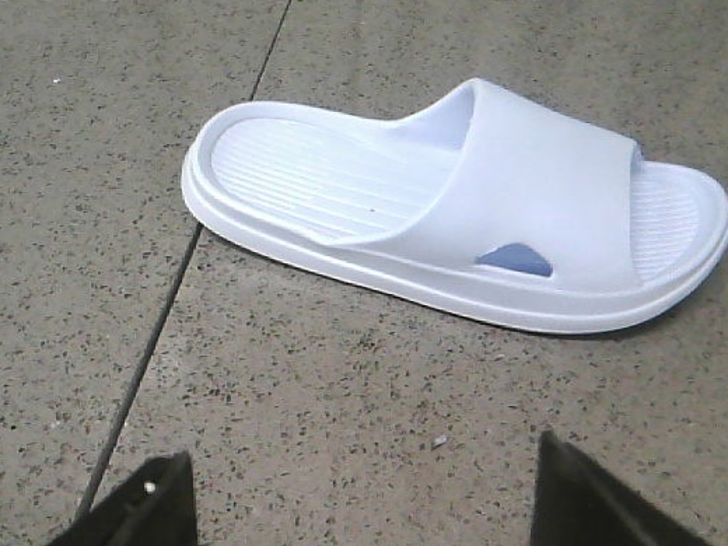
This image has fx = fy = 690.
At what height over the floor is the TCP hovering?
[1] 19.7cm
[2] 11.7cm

2

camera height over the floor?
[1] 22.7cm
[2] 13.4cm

1

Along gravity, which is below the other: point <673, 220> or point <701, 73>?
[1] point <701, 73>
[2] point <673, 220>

1

